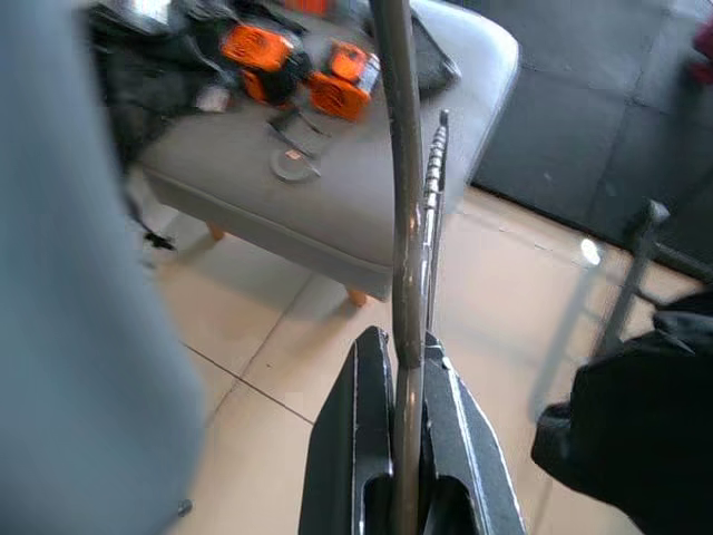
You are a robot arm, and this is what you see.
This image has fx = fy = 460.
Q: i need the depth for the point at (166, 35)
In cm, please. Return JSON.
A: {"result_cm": 62.0}
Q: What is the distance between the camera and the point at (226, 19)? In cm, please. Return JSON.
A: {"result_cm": 65.3}
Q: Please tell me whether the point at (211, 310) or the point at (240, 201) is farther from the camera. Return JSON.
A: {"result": "point at (211, 310)"}
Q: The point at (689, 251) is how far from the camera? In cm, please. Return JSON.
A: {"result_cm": 97.0}
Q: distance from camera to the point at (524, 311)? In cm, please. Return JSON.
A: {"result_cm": 89.6}
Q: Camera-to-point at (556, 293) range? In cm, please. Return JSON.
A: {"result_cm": 91.5}
